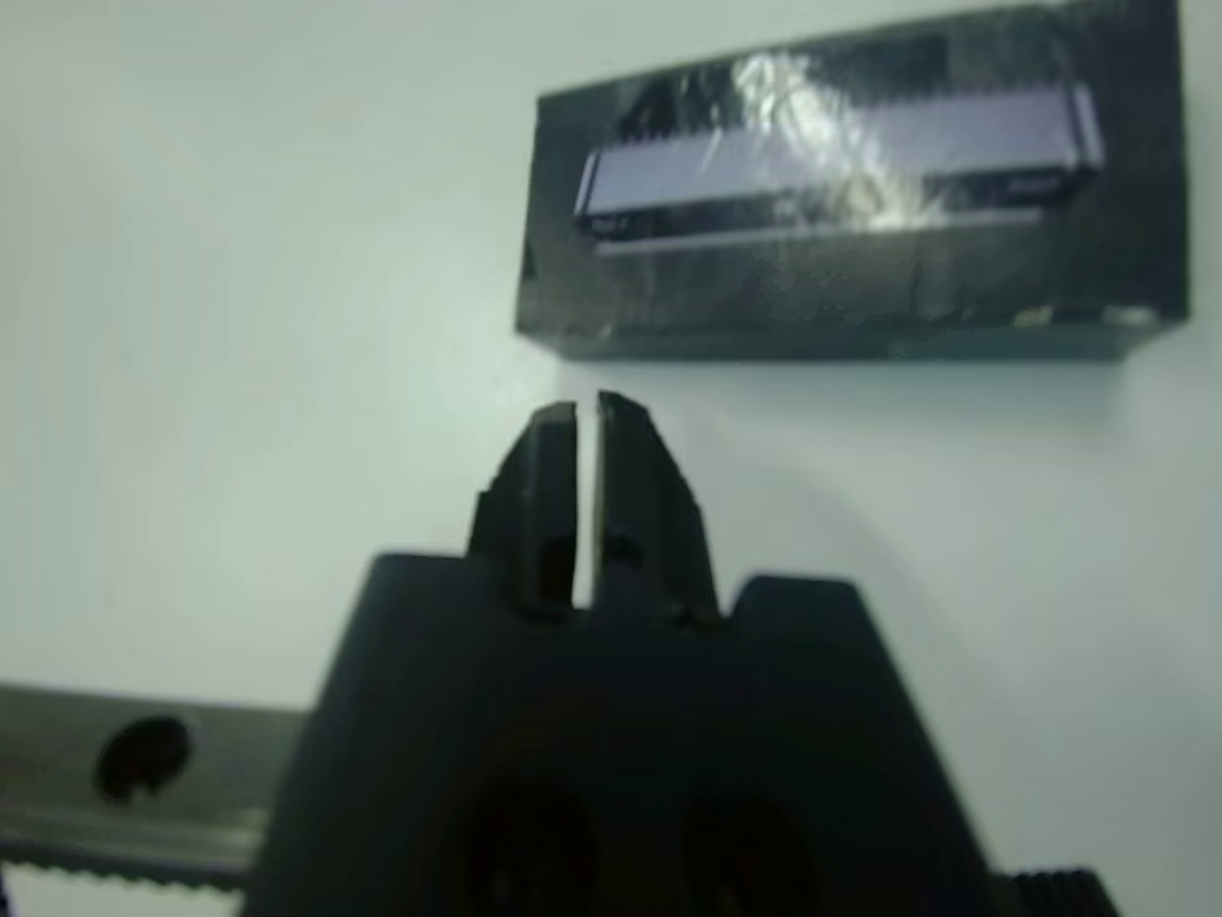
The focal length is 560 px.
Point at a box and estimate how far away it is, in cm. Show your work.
Pixel: (944, 190)
Edge pixels: (531, 179), (1186, 179)
Size in the image = 1186 - 531 = 655 px
True size ~ 10.9 cm
Depth = focal length * true size / size in the image = 560 * 10.9 / 655 = 9.3 cm
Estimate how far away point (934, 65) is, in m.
0.091
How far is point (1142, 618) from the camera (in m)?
0.097
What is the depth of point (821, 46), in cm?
9.8
